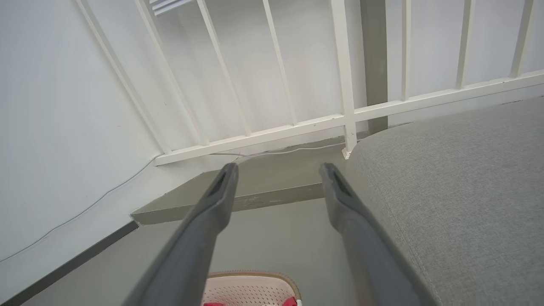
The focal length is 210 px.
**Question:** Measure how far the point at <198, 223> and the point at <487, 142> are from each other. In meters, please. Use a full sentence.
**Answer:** The distance from the point at <198, 223> to the point at <487, 142> is 0.427 metres.

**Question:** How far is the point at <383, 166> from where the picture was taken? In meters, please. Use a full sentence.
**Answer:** The estimated depth of the point at <383, 166> from the camera is 0.369 metres.

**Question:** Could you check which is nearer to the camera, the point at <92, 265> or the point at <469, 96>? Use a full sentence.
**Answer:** Of the point at <92, 265> and the point at <469, 96>, the lower depth value goes to the point at <469, 96>.

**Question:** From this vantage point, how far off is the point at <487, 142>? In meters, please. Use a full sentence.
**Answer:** The point at <487, 142> has a depth from the camera of 0.304 metres.

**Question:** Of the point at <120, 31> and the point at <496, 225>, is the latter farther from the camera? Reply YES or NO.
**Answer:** NO

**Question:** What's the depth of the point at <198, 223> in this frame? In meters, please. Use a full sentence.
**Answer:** From the viewpoint of this photo, the point at <198, 223> is 0.074 metres away.

